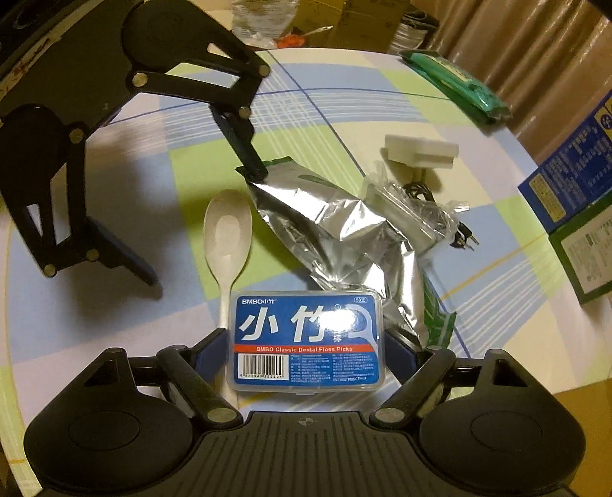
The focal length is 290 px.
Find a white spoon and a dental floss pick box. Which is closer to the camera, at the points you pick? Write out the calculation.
White spoon: pixel (228, 233), depth ≈ 19.5 cm
Dental floss pick box: pixel (306, 340), depth ≈ 12.2 cm
Compare the depths: 12.2 < 19.5
Answer: dental floss pick box
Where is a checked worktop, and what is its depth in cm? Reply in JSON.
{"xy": [115, 325], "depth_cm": 14.9}
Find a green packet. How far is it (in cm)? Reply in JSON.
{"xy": [455, 86], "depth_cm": 37.5}
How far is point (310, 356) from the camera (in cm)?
11.9
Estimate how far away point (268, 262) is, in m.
0.20
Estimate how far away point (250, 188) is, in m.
0.18
